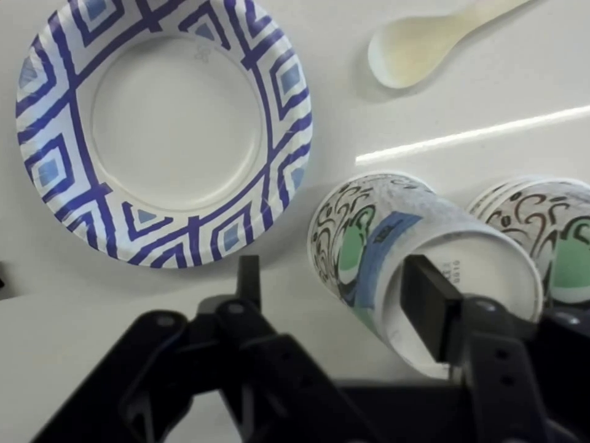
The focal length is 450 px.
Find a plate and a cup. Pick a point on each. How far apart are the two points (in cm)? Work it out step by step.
Plate: at (165, 106), depth ≈ 25.9 cm
Cup: at (384, 220), depth ≈ 19.9 cm
Offset in the image plane ≈ 12.7 cm
Depth offset = 25.9 − 19.9 = 6.0 cm
Distance = √(offset in the image plane² + depth offset²) = √(12.7² + 6.0²) = 14.0 cm
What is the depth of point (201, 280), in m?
0.283
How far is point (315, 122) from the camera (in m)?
0.266
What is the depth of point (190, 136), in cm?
26.2
